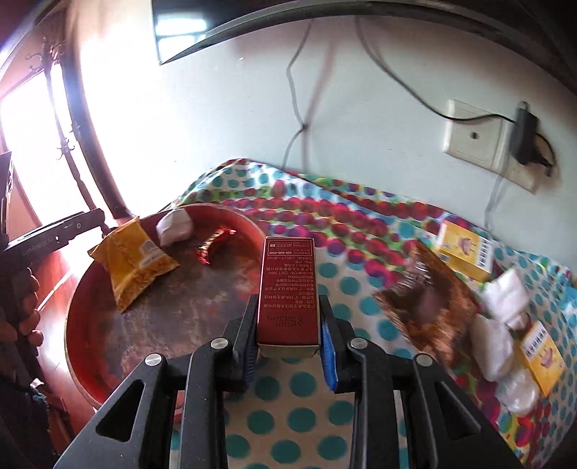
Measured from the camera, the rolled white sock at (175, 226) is 11.8 inches away.
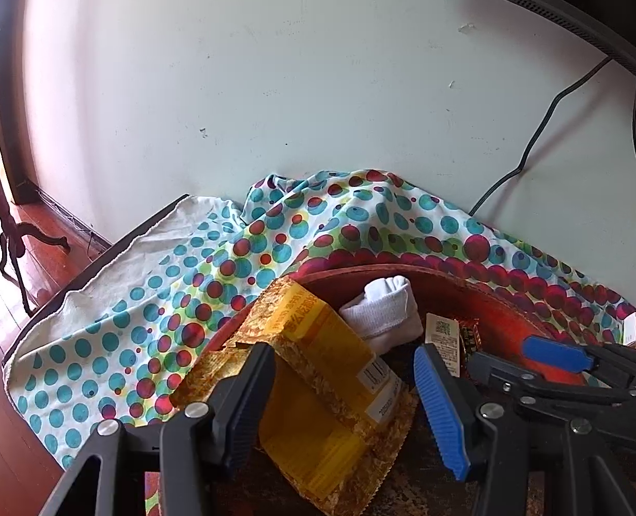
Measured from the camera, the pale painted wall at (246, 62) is 16.2 inches away.
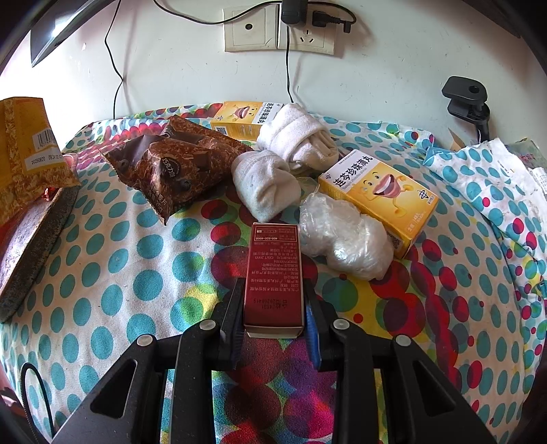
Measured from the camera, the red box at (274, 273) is 4.1 inches away.
